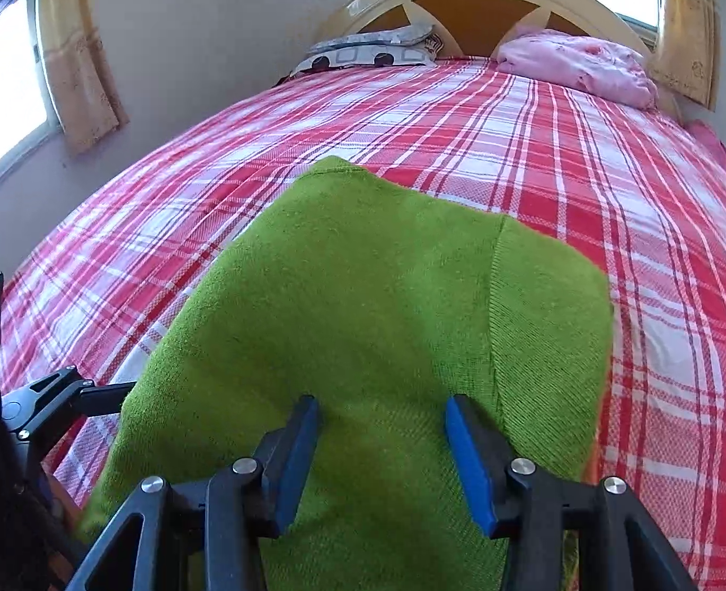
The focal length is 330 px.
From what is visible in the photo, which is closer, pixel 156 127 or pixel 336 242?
pixel 336 242

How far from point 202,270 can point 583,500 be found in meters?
0.278

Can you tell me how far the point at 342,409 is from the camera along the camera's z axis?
0.385ft

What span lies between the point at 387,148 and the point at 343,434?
33.0 cm

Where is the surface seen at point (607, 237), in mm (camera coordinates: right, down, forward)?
(190, -49, 200)

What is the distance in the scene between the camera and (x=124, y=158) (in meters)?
1.161

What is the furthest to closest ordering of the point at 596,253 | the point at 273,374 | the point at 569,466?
the point at 596,253
the point at 273,374
the point at 569,466

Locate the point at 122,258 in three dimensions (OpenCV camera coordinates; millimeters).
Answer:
(-273, -47, 293)

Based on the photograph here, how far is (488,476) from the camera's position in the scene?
0.067 m

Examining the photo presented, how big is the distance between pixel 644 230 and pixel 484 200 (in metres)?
0.152

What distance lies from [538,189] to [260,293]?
25.2cm

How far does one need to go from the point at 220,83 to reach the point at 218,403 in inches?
80.52

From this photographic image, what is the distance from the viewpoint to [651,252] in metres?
0.182

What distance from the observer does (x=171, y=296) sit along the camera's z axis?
228mm

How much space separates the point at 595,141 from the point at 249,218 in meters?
0.468

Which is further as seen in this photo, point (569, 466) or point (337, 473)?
point (337, 473)

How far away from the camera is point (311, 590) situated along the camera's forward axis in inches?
3.11

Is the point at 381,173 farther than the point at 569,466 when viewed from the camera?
Yes

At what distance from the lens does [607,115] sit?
0.474m

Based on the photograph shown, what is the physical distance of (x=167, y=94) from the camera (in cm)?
122.5

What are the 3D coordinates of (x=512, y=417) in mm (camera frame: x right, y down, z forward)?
(51, 41, 97)

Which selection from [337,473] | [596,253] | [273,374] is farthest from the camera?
[596,253]

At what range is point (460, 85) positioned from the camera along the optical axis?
62.0 centimetres
